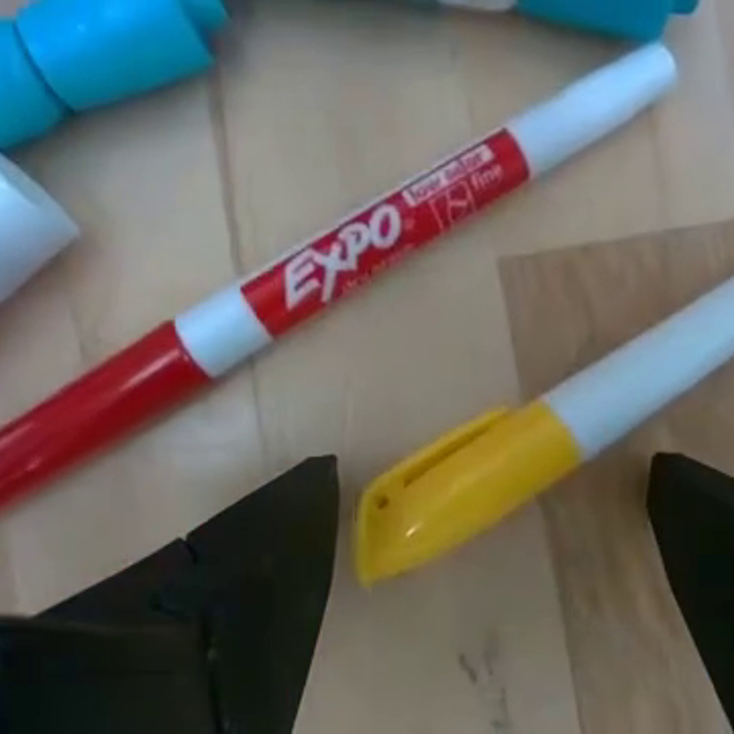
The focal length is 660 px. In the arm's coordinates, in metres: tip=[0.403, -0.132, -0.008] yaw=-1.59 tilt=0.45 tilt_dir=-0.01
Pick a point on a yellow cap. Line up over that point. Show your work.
Yellow cap: pixel (451, 490)
Going straight down, the gripper lands at: (501, 488)
Offset right in the picture ≈ -0.009 m
Offset up in the picture ≈ 0.001 m
Picture right, in the arm's axes = (cos(yaw), sin(yaw)) = (cos(-1.59), sin(-1.59)) = (-0.019, -1.000)
Picture up, in the arm's axes = (-sin(yaw), cos(yaw)) = (1.000, -0.019)
Move = offset right * picture right + offset up * picture up = -0.009 * (-0.019, -1.000) + 0.001 * (1.000, -0.019) = (0.001, 0.009) m
Goal = tip + move = (0.403, -0.132) + (0.001, 0.009) = (0.404, -0.123) m
Distance to move = sqrt(0.001^2 + 0.009^2) = 0.009 m
Already lined up (within 0.02 m)? 0.009 < 0.02, so yes
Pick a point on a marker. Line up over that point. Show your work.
Marker: pixel (198, 345)
Going straight down, the gripper lands at: (501, 488)
Offset right in the picture ≈ -0.046 m
Offset up in the picture ≈ 0.022 m
Picture right, in the arm's axes = (cos(yaw), sin(yaw)) = (cos(-1.59), sin(-1.59)) = (-0.019, -1.000)
Picture up, in the arm's axes = (-sin(yaw), cos(yaw)) = (1.000, -0.019)
Move = offset right * picture right + offset up * picture up = -0.046 * (-0.019, -1.000) + 0.022 * (1.000, -0.019) = (0.023, 0.046) m
Goal = tip + move = (0.403, -0.132) + (0.023, 0.046) = (0.426, -0.086) m
Distance to move = sqrt(0.023^2 + 0.046^2) = 0.051 m
Already lined up (within 0.02 m)? 0.051 >= 0.02, so no
